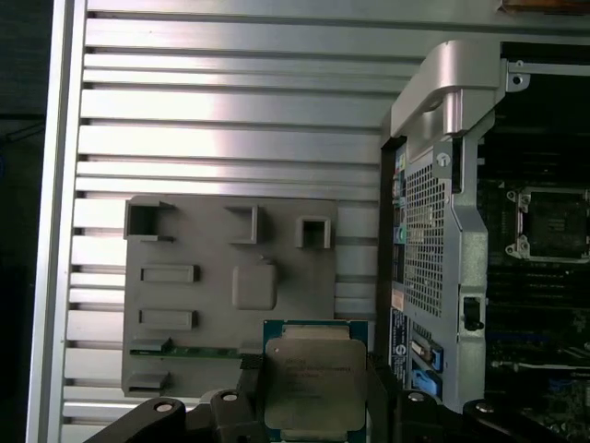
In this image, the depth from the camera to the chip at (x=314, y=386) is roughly 151 mm.
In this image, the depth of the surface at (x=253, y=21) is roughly 400 mm.
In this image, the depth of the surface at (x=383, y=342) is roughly 367 mm.
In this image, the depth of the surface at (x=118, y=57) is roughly 399 mm.
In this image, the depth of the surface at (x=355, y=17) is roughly 399 mm.
